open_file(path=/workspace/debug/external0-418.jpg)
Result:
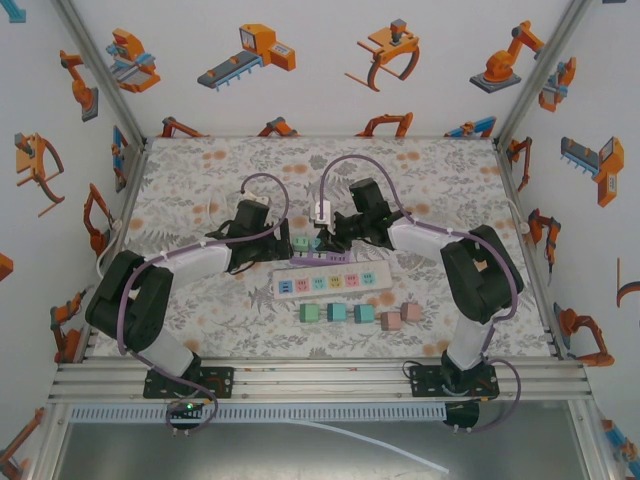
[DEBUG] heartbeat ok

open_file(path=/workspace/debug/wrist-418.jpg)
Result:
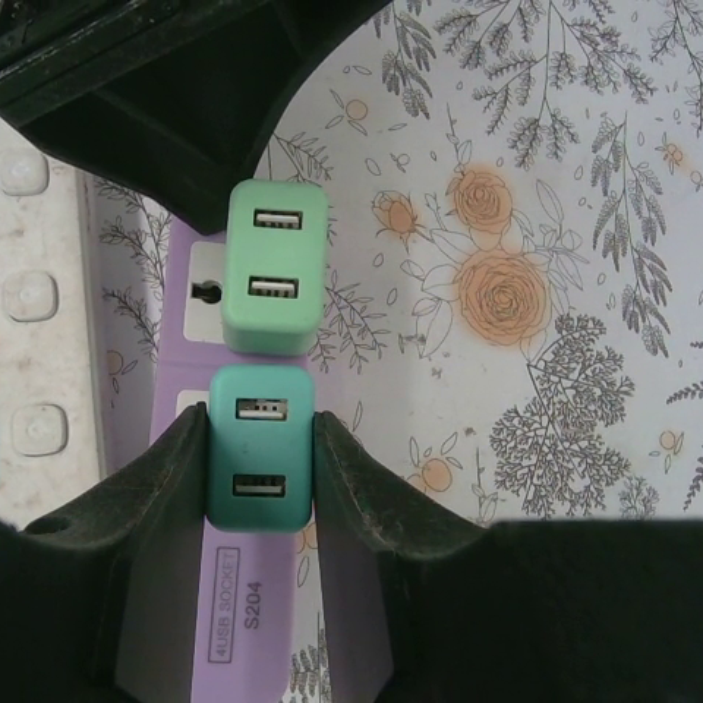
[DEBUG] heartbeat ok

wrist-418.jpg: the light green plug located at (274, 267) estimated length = 0.05 meters
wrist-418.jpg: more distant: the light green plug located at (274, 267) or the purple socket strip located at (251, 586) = The purple socket strip
